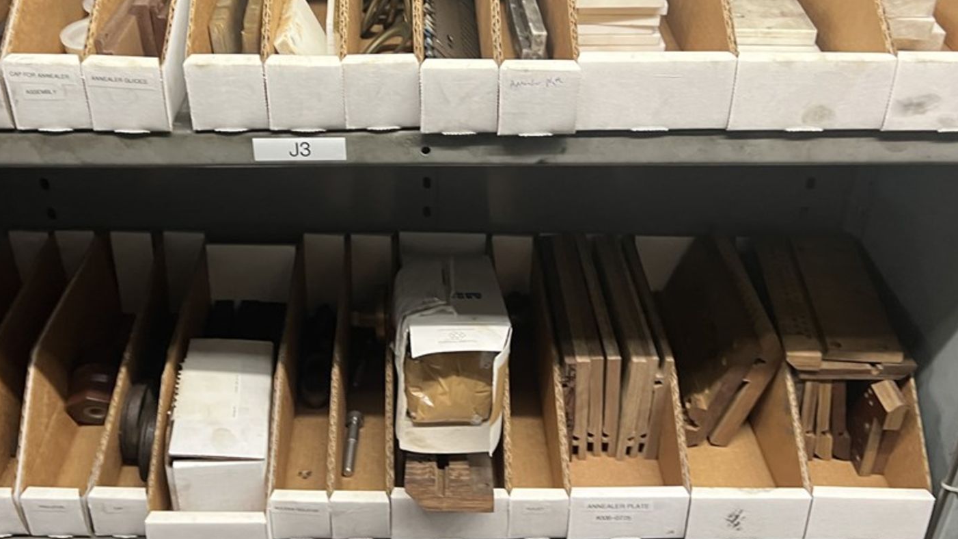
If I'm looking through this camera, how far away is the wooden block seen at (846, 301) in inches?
Estimated at 46.3 inches.
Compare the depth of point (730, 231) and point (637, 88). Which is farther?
Point (730, 231), it's more distant.
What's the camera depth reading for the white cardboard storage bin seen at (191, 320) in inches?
I'd say 46.3 inches.
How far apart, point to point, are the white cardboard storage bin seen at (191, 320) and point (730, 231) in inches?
Best guess: 21.5 inches.
